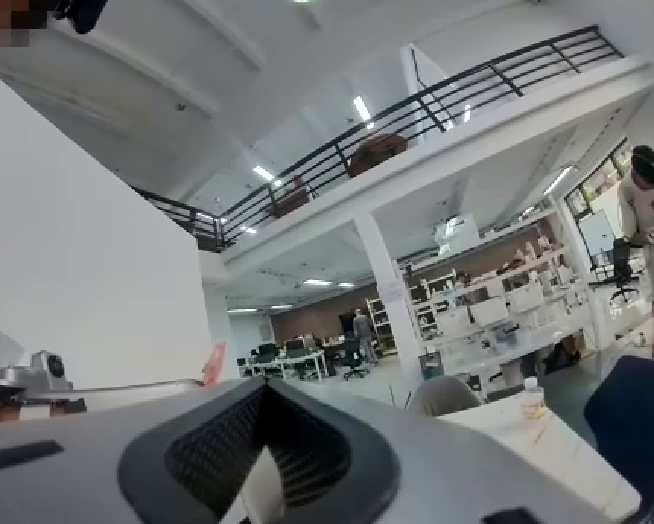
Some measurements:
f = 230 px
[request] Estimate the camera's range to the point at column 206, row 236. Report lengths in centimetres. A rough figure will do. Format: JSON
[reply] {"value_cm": 381}
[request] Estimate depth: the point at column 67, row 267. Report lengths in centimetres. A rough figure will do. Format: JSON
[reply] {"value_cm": 59}
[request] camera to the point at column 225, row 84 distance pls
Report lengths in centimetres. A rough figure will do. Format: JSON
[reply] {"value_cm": 335}
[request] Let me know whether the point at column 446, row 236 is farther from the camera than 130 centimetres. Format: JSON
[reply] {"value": true}
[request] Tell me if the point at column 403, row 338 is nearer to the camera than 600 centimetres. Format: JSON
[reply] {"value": true}
